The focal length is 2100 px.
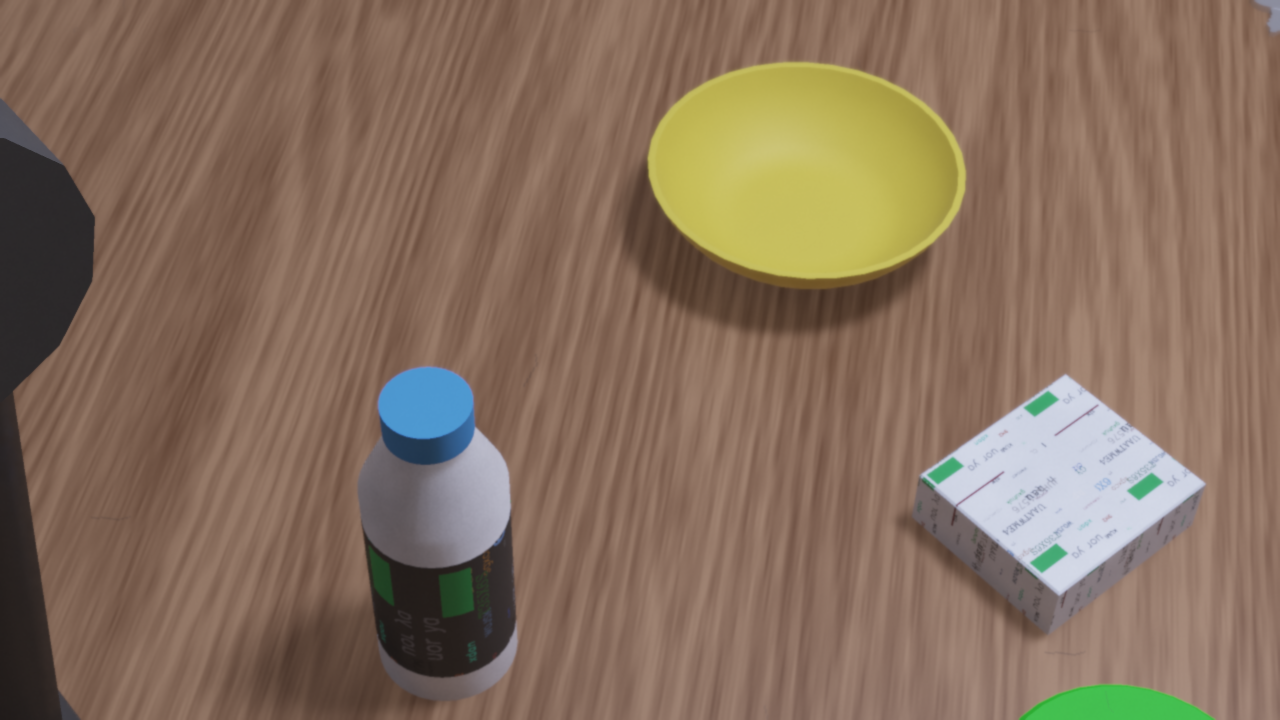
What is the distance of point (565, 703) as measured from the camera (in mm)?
746

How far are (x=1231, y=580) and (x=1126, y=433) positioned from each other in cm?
6.7

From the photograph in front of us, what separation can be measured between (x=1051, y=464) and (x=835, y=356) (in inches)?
4.37

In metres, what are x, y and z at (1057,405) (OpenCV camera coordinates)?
(0.161, 0.018, 0.808)

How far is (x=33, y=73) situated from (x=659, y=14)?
0.295m

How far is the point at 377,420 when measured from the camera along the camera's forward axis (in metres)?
0.833

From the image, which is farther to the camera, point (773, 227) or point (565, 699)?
point (773, 227)

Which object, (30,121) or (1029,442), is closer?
(1029,442)

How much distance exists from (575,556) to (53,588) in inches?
7.63

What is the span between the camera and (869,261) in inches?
34.95

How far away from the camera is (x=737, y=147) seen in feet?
3.048

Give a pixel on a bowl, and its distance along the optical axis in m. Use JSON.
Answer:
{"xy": [806, 174], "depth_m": 0.927}

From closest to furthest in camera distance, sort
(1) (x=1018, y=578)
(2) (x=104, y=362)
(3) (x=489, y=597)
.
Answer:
(3) (x=489, y=597)
(1) (x=1018, y=578)
(2) (x=104, y=362)

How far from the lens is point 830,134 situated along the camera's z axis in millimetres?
934

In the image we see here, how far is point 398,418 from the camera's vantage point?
2.163ft

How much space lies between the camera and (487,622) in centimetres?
72.1

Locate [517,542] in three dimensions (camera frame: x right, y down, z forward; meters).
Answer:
(-0.046, 0.069, 0.794)

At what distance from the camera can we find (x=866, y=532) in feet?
2.622
